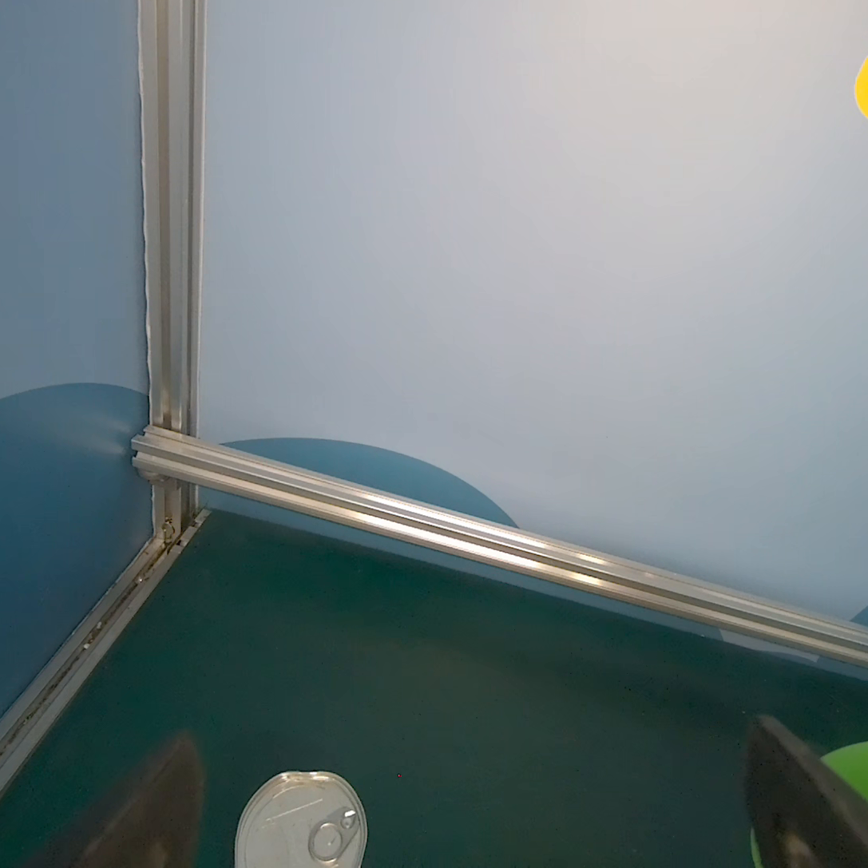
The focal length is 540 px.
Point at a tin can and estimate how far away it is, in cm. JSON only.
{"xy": [302, 822], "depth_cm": 31.4}
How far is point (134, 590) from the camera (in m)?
0.487
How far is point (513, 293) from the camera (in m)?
0.462
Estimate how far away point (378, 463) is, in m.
0.552
